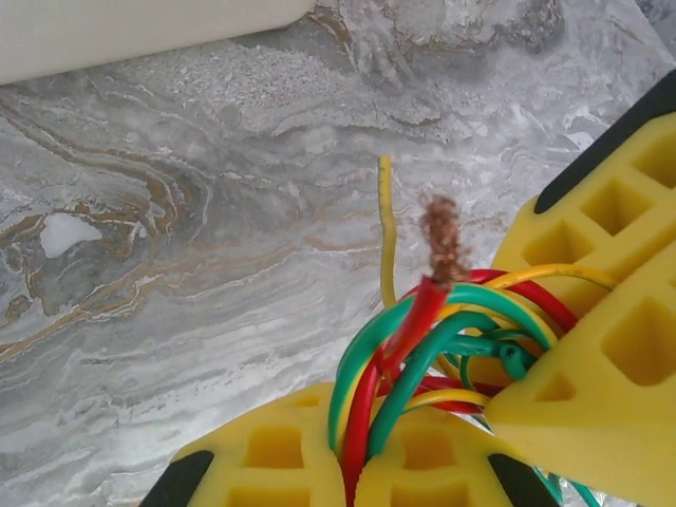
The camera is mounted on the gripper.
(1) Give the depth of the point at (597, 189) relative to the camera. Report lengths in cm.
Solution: Maybe 7.4 centimeters.
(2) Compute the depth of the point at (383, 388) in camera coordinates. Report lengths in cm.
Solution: 6.6 centimeters or so.
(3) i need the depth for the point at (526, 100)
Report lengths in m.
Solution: Its depth is about 0.321 meters.
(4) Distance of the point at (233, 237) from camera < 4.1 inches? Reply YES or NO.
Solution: NO
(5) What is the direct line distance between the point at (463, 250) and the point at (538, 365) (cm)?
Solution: Somewhere around 18.9 centimeters.
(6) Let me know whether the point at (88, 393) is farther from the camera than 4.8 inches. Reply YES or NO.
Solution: YES
